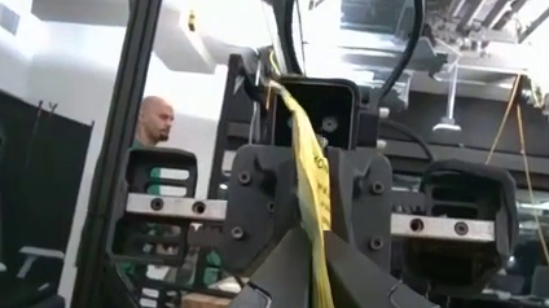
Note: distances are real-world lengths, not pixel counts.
Calculate the distance from the spot at column 152, row 34 to the spot at column 75, row 23. Tell me briefly.
Answer: Straight line: 11.3 feet.
Calculate the distance from the spot at column 521, row 35 to the spot at column 539, row 194. Tell me briefly.
Answer: Straight line: 5.9 feet.
Calculate the distance from the spot at column 488, row 307 to the spot at column 12, row 1. Tell me briefly.
Answer: Straight line: 16.0 feet.
At what distance from the camera does the spot at column 48, row 153 appear? Tell me briefly.
Answer: The depth is 10.2 feet.
Find the distance between the spot at column 12, row 1 and the camera. Tell me briefly.
Answer: Somewhere near 11.6 feet.
Who's closer to the camera, the spot at column 488, row 307 or the spot at column 521, row 35? Tell me briefly.
Answer: The spot at column 521, row 35 is closest.
Which is at less depth: the spot at column 152, row 34 or the spot at column 539, row 194? Tell me briefly.
Answer: The spot at column 152, row 34 is nearer.
Depth of the spot at column 75, row 23 from the viewer? Tell me briefly.
Answer: Looks like 12.0 feet.
